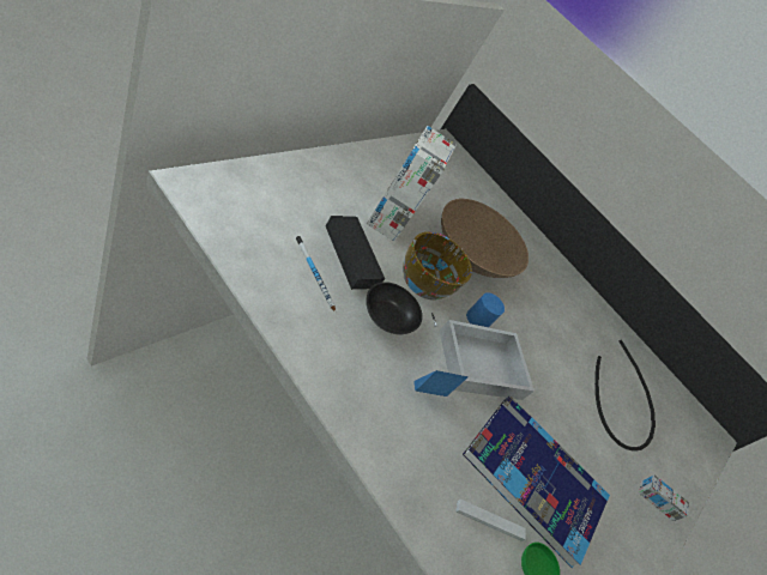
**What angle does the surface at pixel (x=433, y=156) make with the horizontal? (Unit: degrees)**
2°

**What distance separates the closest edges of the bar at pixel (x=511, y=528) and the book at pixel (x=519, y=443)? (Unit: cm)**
1.5 cm

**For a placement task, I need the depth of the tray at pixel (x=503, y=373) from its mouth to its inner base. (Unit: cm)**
2.3 cm

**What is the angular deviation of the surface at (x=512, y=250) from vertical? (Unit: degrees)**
41°

